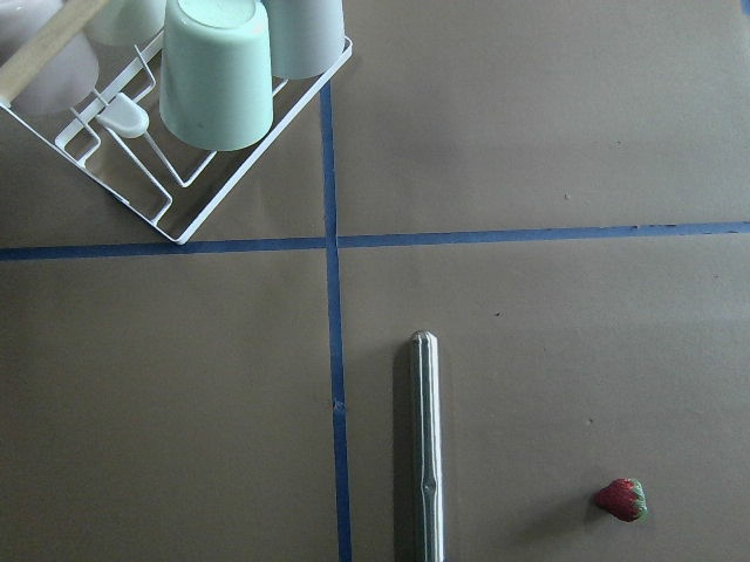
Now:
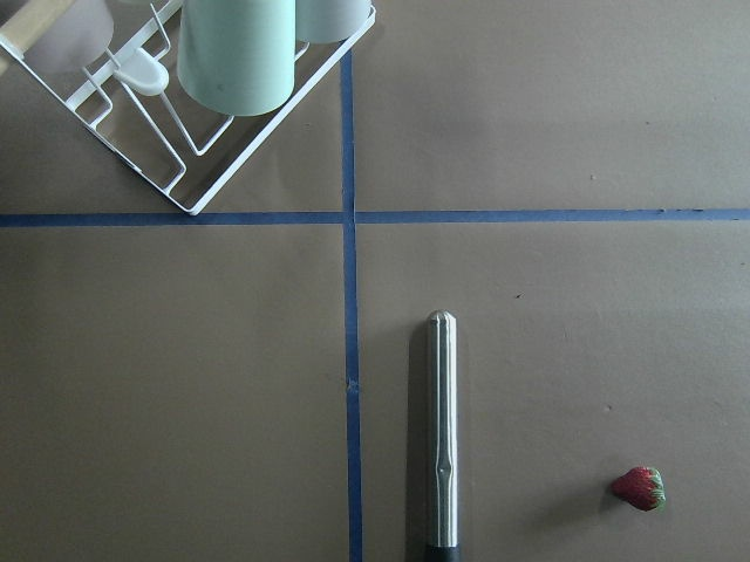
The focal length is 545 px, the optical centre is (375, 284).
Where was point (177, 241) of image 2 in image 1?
[165, 270]
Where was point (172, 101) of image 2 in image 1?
[156, 138]
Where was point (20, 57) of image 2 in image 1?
[7, 106]
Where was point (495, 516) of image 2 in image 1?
[481, 531]
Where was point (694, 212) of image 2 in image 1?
[667, 227]
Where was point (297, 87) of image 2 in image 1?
[276, 121]
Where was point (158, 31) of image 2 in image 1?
[143, 69]
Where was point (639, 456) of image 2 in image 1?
[621, 467]
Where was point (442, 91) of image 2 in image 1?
[419, 118]
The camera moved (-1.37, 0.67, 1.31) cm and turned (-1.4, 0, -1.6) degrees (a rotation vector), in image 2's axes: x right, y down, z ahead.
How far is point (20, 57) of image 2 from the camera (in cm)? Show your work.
Same point in image 1: (7, 106)
Lens distortion: small
Without the rotation = (7, 106) rotated by (1.4, 0, 1.6) degrees = (9, 81)
Disparity in y = 81 - 57 = 24 px
Pixels from centre = 81 - 284 = -203 px
Depth = (focal length × move down - pixels from centre × move ahead) / disparity = (545 × 0.67 - (-203) × 1.31) / 24 = (365.15 - (-265.93)) / 24 = 631.08 / 24 = 26.3 cm
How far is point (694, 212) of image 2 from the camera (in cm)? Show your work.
Same point in image 1: (667, 227)
Lens distortion: small
Without the rotation = (667, 227) rotated by (1.4, 0, 1.6) degrees = (669, 222)
Disparity in x = 669 - 694 = -25 px
Pixels from centre = 669 - 375 = 294 px
Depth = (focal length × move right - pixels from centre × move ahead) / disparity = (545 × (-1.37) - 294 × 1.31) / (-25) = (-746.65 - 385.14) / (-25) = -1131.79 / (-25) = 45.3 cm
